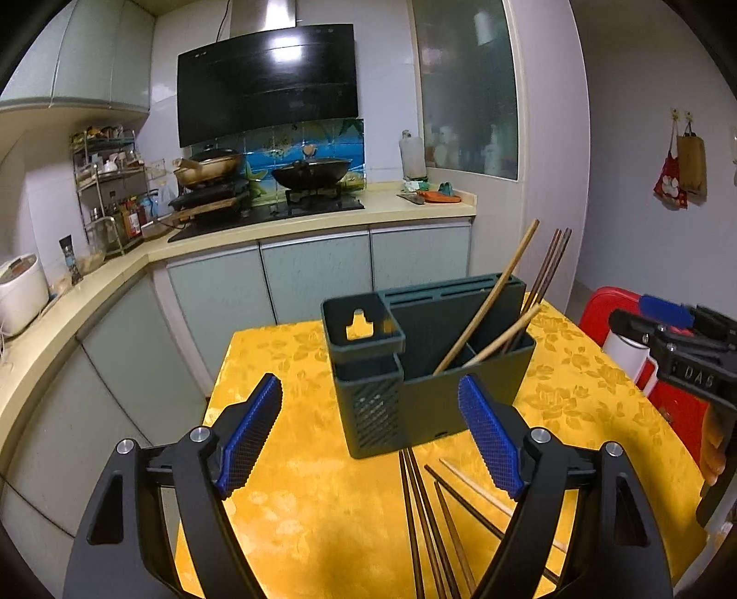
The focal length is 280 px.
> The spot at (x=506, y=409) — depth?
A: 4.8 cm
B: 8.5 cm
B
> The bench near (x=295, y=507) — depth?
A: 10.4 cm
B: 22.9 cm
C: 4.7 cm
B
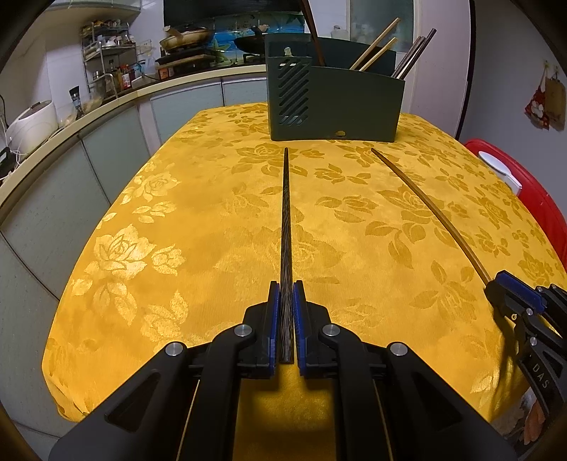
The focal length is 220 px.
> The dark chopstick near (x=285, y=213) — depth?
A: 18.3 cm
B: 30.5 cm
A
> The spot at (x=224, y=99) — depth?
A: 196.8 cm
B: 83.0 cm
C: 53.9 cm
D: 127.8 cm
B
